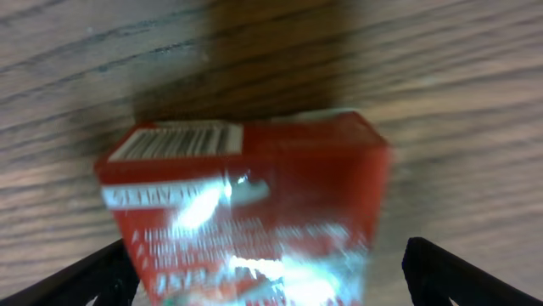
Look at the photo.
Q1. Estimate, in the real 3D scene, the distance from the spot at pixel (349, 39) to the spot at pixel (454, 209).
A) 0.485 metres B) 0.278 metres C) 0.092 metres D) 0.160 metres
A1. C

Q2. Estimate, in the real 3D scene, the distance from the spot at pixel (104, 287) to the spot at pixel (218, 182).
A) 0.102 metres B) 0.048 metres C) 0.033 metres D) 0.070 metres
A2. B

Q3. Estimate, in the real 3D scene, the distance from the spot at pixel (49, 233) to the spot at pixel (447, 73).
A) 0.163 metres B) 0.055 metres C) 0.095 metres D) 0.032 metres
A3. A

Q4. Is the spot at pixel (428, 62) less than 0.2 metres out from the lens?
A) No B) Yes
A4. B

Q5. For this image, determine the depth of the spot at pixel (49, 233).
A) 0.113 metres B) 0.222 metres
A5. A

Q6. Determine whether the spot at pixel (104, 287) is located at a distance greater than 0.048 metres from the camera.
A) Yes B) No
A6. A

Q7. Please report the distance between the lens and the spot at pixel (447, 73).
A) 0.047 metres B) 0.091 metres
A7. B

